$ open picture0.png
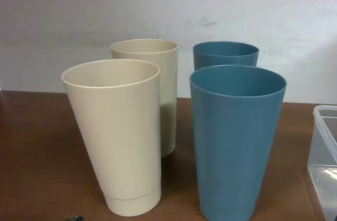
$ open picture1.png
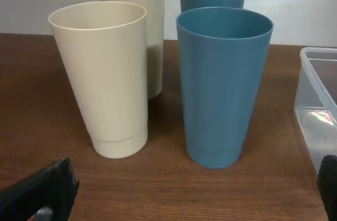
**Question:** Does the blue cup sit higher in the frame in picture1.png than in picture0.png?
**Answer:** yes

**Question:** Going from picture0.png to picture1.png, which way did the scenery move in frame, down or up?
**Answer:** up

